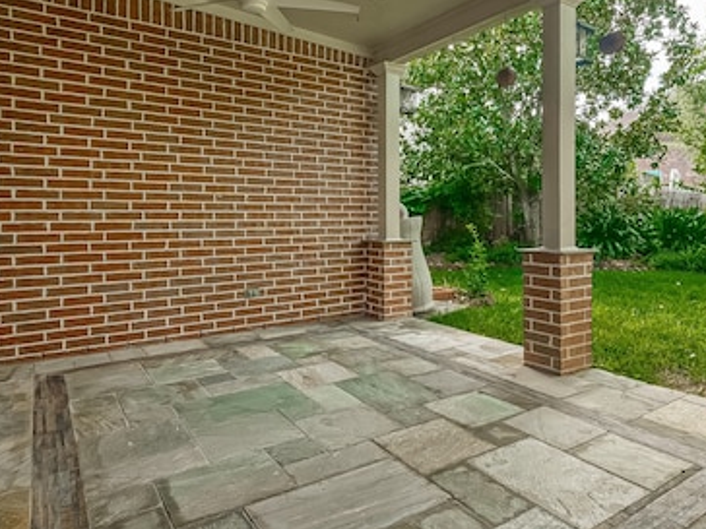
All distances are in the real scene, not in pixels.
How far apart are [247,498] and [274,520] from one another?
19cm

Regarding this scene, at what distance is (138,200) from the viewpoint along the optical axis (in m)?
4.08

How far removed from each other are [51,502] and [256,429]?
0.77m

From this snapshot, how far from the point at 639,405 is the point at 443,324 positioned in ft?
7.41

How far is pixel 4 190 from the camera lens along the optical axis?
12.2 feet

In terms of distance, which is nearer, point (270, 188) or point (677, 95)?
point (270, 188)

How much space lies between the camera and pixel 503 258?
9.03 m

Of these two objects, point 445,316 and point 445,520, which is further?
point 445,316

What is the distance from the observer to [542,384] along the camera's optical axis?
283cm

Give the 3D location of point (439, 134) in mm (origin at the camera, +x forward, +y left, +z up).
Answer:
(8019, -1465, 2158)

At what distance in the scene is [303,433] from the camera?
2439mm

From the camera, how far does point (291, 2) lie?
10.6ft

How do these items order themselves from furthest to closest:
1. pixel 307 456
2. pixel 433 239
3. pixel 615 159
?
1. pixel 433 239
2. pixel 615 159
3. pixel 307 456

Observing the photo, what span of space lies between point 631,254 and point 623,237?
346mm

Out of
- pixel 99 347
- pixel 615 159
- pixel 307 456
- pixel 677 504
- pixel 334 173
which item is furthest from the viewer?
pixel 615 159

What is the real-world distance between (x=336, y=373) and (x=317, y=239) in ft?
5.88

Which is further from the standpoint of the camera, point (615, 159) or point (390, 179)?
point (615, 159)

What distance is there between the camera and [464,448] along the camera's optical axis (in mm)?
2148

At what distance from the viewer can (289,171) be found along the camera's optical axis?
4629 millimetres

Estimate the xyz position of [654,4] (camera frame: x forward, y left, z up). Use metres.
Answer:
(6.88, -4.74, 4.11)

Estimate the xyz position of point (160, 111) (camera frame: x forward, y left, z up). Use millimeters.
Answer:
(4083, 1400, 1173)

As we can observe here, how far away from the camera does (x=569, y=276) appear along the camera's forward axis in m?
2.95

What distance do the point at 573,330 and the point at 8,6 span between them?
416 cm
